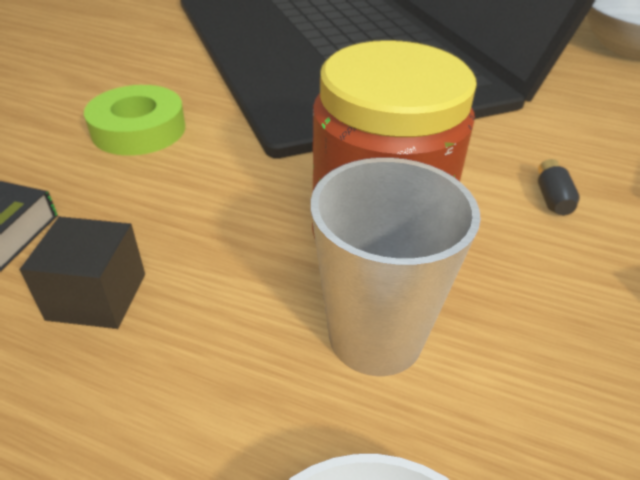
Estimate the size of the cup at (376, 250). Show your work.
Physical size ~ 9.3 cm
Endpoints: (332, 347), (418, 162)
Apparent size = sqrt((418 - 332)**2 + (347 - 162)**2) = 204 px
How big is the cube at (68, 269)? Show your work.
Physical size ~ 5.8 cm
Endpoints: (23, 265), (143, 278)
Apparent size = sqrt((143 - 23)**2 + (278 - 265)**2) = 121 px
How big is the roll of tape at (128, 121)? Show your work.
Physical size ~ 6.4 cm
Endpoints: (88, 128), (183, 112)
Apparent size = sqrt((183 - 88)**2 + (128 - 112)**2) = 96 px
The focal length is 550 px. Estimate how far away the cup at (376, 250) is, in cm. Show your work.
Distance = focal length * physical size / apparent size = 550 * 9.3 / 204 = 25.1 cm
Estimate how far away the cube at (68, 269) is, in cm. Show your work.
Distance = focal length * physical size / apparent size = 550 * 5.8 / 121 = 26.4 cm
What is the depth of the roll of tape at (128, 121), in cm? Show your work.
Distance = focal length * physical size / apparent size = 550 * 6.4 / 96 = 36.7 cm
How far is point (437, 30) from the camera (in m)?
0.522
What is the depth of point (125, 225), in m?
0.270
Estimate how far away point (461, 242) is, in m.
0.199
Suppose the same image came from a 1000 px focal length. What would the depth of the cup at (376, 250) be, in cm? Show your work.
Distance = focal length * physical size / apparent size = 1000 * 9.3 / 204 = 45.6 cm
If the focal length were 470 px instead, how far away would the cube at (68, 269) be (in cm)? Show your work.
Distance = focal length * physical size / apparent size = 470 * 5.8 / 121 = 22.5 cm
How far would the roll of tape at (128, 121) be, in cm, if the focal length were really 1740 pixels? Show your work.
Distance = focal length * physical size / apparent size = 1740 * 6.4 / 96 = 116.0 cm
